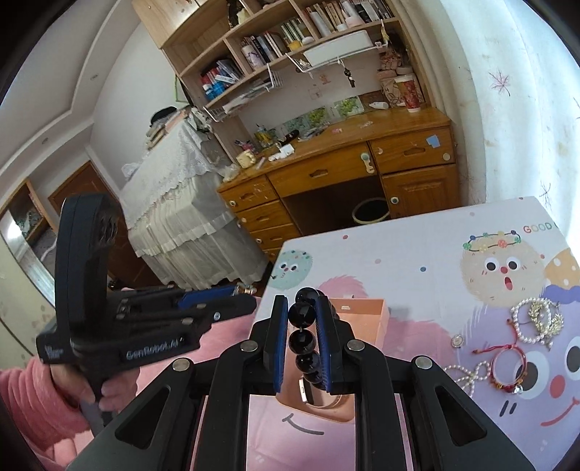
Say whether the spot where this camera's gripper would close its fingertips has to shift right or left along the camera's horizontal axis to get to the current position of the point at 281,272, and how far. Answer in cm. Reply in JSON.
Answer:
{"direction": "left", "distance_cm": 4.7}

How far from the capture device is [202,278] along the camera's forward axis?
167.2cm

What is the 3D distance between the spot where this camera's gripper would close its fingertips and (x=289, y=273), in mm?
403

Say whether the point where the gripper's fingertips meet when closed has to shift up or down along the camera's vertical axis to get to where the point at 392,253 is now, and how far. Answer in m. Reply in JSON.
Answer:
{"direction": "up", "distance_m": 0.027}

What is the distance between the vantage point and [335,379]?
0.06 meters

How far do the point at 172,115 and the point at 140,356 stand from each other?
1.53 metres

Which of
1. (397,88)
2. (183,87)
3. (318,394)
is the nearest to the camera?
(318,394)

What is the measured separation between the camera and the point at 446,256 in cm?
36.1

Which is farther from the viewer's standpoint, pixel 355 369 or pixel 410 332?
pixel 410 332

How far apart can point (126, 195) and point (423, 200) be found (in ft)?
7.66

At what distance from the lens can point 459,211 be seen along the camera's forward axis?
16.23 inches

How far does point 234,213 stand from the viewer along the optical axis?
1.26 m

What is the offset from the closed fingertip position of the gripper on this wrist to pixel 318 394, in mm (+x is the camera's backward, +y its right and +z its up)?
(-154, 26, -183)

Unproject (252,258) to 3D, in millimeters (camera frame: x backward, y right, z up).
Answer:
(-1497, -326, -67)

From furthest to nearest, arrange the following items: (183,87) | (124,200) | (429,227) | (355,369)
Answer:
(124,200)
(183,87)
(429,227)
(355,369)

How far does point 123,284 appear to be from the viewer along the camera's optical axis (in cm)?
242.5

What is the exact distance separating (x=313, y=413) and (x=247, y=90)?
4.321 ft

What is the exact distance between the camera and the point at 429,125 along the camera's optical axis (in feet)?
2.10

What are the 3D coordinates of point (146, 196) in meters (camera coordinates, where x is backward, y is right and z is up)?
(-1.411, -1.206, 0.415)

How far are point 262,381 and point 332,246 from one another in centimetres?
48.0

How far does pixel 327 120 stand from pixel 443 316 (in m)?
1.30

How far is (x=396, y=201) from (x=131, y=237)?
2.26 m

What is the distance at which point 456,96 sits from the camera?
1.485ft

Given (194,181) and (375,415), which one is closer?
(375,415)

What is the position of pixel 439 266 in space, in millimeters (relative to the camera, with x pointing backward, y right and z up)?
(-357, 260, -33)

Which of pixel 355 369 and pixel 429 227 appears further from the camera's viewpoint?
pixel 429 227

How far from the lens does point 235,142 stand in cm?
126.2
